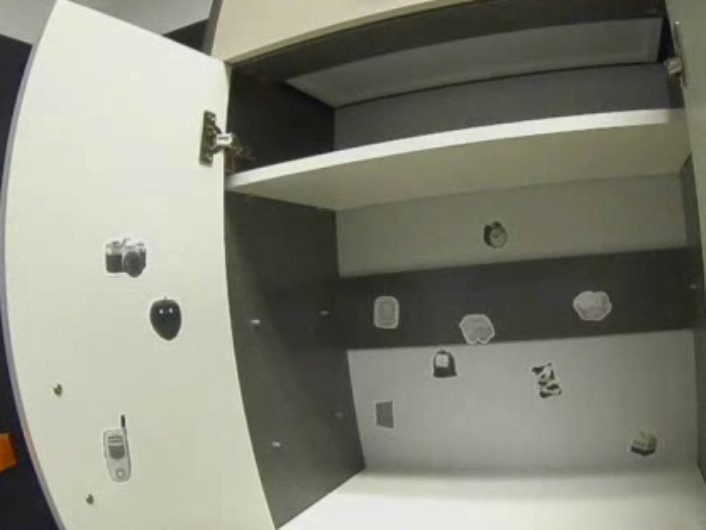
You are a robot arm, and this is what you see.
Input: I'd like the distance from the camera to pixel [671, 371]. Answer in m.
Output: 0.415 metres.
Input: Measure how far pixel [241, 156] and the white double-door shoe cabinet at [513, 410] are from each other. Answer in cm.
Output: 39.9 centimetres.
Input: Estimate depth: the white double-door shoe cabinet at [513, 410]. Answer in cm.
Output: 49.5 centimetres.
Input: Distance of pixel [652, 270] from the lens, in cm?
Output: 42.7 centimetres.
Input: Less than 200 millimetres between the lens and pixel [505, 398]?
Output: No.
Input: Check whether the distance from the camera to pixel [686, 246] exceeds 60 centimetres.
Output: No.
